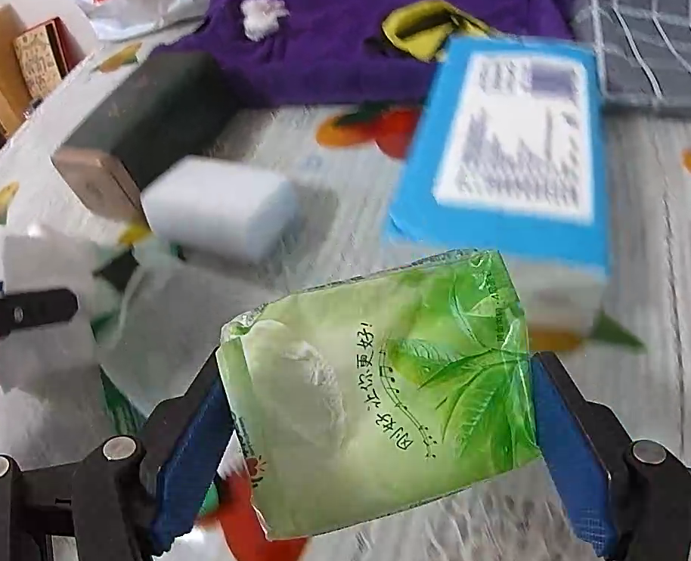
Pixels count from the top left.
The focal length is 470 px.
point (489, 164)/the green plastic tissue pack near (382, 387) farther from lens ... Point (489, 164)
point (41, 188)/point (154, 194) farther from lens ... Point (41, 188)
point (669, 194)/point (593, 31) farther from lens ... Point (593, 31)
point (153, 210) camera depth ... 0.25m
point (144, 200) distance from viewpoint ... 0.26m
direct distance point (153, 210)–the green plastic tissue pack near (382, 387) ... 0.20m
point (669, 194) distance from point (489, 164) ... 0.13m
